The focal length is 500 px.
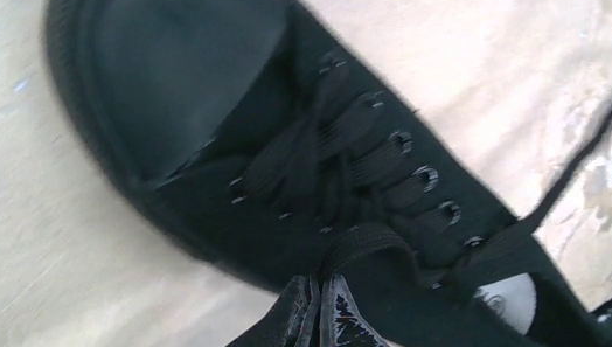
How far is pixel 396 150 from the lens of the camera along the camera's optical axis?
166mm

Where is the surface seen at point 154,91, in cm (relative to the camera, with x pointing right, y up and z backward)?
(-4.1, 2.2, -14.2)

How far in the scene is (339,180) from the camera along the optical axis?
16.1 centimetres

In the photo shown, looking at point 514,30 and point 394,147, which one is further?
point 514,30

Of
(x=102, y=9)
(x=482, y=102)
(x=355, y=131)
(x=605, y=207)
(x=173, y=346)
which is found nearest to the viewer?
(x=102, y=9)

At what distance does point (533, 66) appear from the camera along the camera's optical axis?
25.7cm

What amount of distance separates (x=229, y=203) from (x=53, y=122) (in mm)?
62

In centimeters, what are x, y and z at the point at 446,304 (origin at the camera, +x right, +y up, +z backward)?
(5.1, -4.8, -17.7)

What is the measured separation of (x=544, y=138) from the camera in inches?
10.58

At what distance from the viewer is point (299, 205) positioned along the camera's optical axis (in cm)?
15.9

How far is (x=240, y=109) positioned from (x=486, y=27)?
0.150 meters

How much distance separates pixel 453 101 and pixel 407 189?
8.7 cm

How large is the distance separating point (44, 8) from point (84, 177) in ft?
0.170

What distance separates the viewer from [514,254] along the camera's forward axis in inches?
7.10

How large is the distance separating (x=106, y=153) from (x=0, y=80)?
1.66 inches

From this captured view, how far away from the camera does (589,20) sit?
0.273 metres

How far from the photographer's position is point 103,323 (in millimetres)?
178

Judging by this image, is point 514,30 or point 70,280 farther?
point 514,30

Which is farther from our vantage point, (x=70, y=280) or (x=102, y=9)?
(x=70, y=280)

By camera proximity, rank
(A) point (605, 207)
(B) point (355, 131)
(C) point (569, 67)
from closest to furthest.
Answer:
(B) point (355, 131)
(C) point (569, 67)
(A) point (605, 207)

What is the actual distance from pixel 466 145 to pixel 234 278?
129 millimetres

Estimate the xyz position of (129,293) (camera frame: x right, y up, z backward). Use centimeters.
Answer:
(-6.2, -4.3, -18.0)

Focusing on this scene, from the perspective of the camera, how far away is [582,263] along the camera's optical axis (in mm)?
300
